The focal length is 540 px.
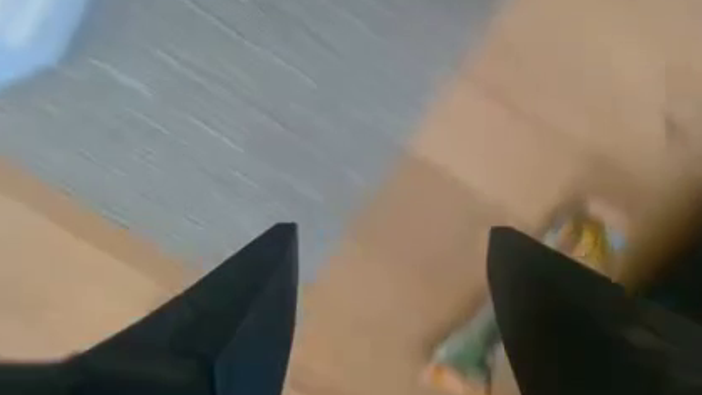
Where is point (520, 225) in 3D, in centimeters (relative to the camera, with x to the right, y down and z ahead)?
(8.9, 1.4, 29.0)

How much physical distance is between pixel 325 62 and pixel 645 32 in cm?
15.4

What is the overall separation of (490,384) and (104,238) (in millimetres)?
234

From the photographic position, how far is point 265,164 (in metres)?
0.28

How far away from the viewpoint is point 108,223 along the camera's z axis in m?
0.29

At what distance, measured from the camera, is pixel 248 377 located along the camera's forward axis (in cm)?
7.0

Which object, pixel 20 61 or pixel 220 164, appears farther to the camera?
pixel 220 164

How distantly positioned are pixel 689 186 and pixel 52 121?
330 millimetres

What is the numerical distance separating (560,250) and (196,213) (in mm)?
194

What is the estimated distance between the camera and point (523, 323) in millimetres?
90

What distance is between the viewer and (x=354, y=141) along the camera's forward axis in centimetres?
27.6

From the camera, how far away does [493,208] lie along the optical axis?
287 millimetres

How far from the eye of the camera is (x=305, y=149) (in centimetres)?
27.7

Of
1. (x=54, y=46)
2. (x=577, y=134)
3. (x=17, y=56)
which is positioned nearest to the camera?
(x=17, y=56)

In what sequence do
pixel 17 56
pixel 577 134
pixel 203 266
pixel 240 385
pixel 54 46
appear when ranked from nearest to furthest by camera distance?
1. pixel 240 385
2. pixel 17 56
3. pixel 54 46
4. pixel 577 134
5. pixel 203 266

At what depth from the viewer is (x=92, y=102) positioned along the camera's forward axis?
270 mm

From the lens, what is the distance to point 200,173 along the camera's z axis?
28.3 cm

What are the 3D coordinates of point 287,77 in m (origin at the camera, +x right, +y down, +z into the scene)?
(-0.032, -0.059, 0.264)

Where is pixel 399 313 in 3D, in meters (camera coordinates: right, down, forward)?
(0.027, 0.065, 0.311)

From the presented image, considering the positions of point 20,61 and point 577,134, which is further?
point 577,134

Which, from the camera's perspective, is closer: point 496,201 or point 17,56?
point 17,56

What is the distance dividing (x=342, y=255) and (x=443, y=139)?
83mm
